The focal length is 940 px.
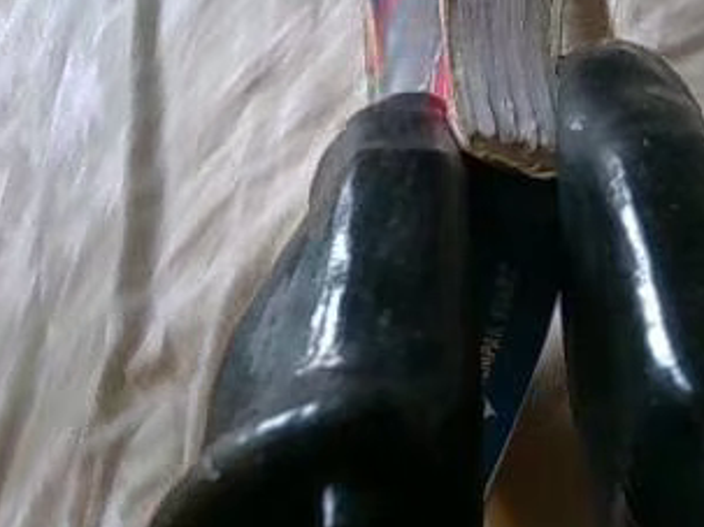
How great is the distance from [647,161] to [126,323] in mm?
466

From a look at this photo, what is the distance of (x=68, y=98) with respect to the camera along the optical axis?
65.5 cm

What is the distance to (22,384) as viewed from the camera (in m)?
0.60

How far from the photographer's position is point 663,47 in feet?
0.89

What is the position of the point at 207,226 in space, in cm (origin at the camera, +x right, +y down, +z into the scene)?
(-7.0, -1.9, 46.8)

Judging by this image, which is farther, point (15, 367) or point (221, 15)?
point (15, 367)

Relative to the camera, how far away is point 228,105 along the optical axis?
482 millimetres

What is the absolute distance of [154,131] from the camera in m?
0.54

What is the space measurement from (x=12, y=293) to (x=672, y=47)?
50.2 cm

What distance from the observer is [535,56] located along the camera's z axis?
0.299ft

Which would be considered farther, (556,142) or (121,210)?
(121,210)

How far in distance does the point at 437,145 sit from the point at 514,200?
0.040 feet

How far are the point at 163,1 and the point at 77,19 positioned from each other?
0.13 meters

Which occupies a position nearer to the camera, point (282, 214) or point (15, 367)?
point (282, 214)

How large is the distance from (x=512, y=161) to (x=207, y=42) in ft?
1.50

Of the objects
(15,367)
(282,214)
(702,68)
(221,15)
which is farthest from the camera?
(15,367)

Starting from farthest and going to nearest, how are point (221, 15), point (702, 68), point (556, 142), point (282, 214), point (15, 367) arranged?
point (15, 367), point (221, 15), point (282, 214), point (702, 68), point (556, 142)

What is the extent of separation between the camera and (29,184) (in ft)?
2.21

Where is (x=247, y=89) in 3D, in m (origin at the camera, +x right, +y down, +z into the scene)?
(-0.052, -0.087, 0.471)

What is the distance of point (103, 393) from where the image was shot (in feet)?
1.68

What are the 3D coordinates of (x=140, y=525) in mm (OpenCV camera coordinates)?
(-97, 122, 462)

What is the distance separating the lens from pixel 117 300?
524 millimetres

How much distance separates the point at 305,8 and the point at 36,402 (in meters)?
0.29
